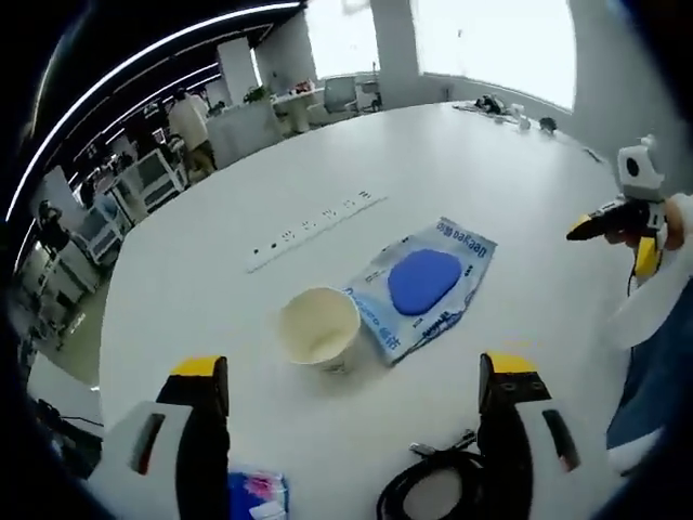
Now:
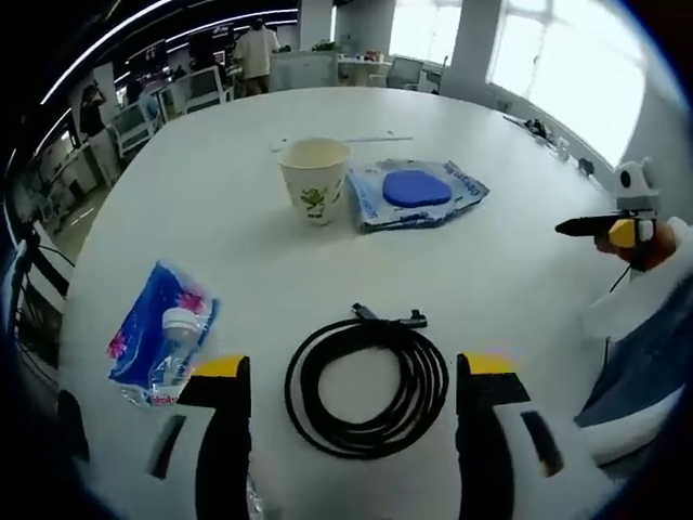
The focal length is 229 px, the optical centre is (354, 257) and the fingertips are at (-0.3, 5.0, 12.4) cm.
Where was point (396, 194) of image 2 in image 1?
[408, 302]
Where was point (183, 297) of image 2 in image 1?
[252, 485]
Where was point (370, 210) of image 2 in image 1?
[390, 337]
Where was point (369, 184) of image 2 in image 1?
[377, 300]
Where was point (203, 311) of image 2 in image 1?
[276, 494]
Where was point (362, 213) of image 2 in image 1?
[384, 349]
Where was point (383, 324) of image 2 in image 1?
[443, 453]
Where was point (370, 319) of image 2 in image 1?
[431, 453]
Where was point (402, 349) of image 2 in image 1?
[462, 466]
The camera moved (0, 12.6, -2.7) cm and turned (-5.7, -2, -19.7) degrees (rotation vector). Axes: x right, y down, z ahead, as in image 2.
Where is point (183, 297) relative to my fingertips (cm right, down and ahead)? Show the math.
Match in image 1: (252, 485)
Lens distortion: too large to triangulate
Depth by eye ≈ 17.2 cm
Right of the camera ≈ -16.4 cm
Down from the camera ≈ 3.9 cm
From the fingertips = (right, down, depth) - fingertips = (-16.4, 3.9, 17.2) - (-0.3, 5.0, 12.4) = (-16.1, -1.1, 4.8) cm
Would the fingertips close on that exact spot? no
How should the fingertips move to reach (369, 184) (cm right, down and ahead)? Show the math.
Match in image 1: (377, 300)
Lens distortion: small
Without the rotation = (377, 300) rotated by (5.7, 2, 19.7) degrees = (373, 284)
Disparity in y = 284 - 184 = 100 px
Pixels from centre = 284 - 257 = 27 px
Depth = (focal length × move down - pixels from centre × move ahead) / disparity = (229 × 12.6 - 27 × (-2.7)) / 100 = (2885.4 - (-72.9)) / 100 = 2958.3 / 100 = 29.6 cm
Right of the camera ≈ 2.0 cm
Down from the camera ≈ -9.7 cm
From the fingertips = (right, down, depth) - fingertips = (2.0, -9.7, 29.6) - (-0.3, 5.0, 12.4) = (2.3, -14.7, 17.2) cm
Would the fingertips close on that exact spot? no
